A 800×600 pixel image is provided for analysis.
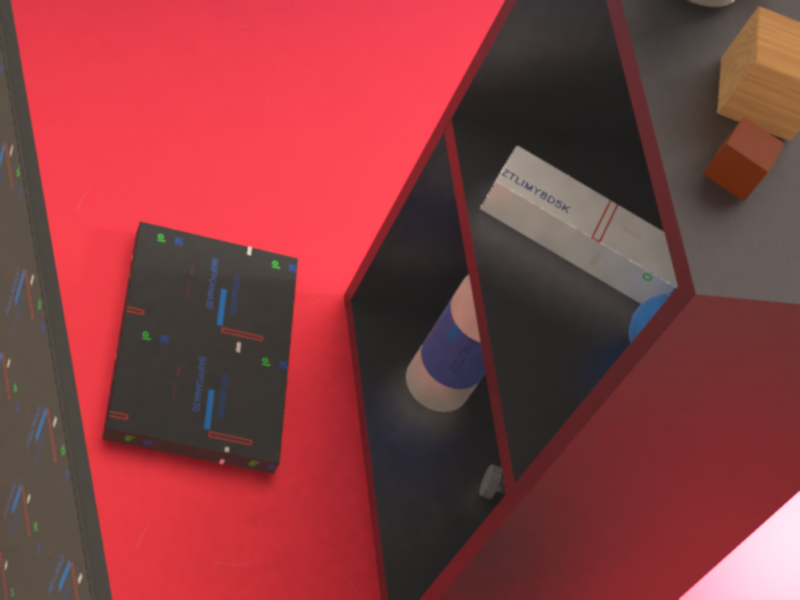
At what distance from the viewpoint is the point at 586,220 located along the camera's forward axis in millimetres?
1263

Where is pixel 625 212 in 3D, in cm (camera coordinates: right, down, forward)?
(17.2, -6.7, 128.1)

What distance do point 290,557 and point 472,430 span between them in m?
0.214

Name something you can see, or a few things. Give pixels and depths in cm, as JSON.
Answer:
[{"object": "box", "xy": [582, 227], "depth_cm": 125.8}, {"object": "bolt", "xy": [492, 482], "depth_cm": 143.8}]

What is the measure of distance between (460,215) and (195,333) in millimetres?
289

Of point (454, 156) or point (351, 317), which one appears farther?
point (351, 317)

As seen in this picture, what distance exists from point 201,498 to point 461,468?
9.18 inches

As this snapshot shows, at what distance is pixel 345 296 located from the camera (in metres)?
1.543

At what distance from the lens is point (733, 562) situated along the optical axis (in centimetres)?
152.7

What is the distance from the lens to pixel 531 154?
128.2 cm

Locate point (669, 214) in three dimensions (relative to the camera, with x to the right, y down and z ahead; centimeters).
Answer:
(15.7, -5.0, 97.8)

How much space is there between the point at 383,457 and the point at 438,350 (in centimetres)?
10.4

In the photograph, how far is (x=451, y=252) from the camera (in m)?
1.483

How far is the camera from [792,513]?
158.2 centimetres

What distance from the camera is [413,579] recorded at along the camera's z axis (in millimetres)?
1390

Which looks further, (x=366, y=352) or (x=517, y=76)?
(x=366, y=352)

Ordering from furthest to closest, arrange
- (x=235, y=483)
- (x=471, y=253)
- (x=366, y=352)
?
(x=366, y=352)
(x=235, y=483)
(x=471, y=253)

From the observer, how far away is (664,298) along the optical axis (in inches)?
48.23
